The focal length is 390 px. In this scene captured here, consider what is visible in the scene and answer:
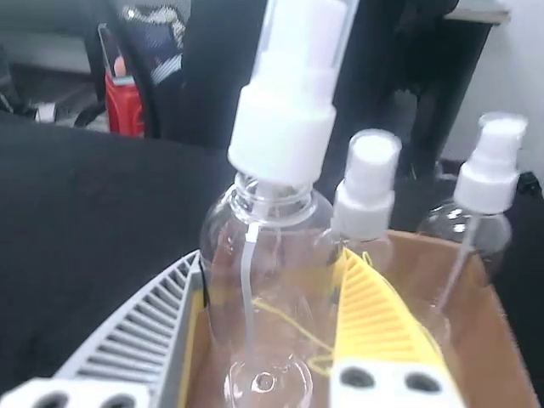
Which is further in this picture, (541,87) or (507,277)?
(541,87)

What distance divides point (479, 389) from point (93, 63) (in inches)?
54.90

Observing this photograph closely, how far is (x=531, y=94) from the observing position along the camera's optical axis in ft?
4.626

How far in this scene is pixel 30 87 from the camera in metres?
1.522

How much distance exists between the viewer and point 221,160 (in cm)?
40.6

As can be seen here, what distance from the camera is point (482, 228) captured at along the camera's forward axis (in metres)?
0.179

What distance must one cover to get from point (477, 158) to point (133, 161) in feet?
1.052

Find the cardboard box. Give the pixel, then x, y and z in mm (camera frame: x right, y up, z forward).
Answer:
(484, 341), at (117, -75, 203)

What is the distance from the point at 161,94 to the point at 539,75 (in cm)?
135.9

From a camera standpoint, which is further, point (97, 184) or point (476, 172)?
point (97, 184)

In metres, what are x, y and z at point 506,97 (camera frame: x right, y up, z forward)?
(0.931, 0.384, 1.478)

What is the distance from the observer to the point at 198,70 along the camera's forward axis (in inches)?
21.28

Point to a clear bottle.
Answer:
(259, 281)

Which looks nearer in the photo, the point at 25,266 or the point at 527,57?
the point at 25,266

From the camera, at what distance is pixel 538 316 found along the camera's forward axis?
0.267m

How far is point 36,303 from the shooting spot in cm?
25.4

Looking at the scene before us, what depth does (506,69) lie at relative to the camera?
144.4 centimetres

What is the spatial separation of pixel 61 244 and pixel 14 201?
7.8 centimetres

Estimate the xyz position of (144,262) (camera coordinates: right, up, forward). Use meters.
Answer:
(-0.087, -0.047, 0.287)
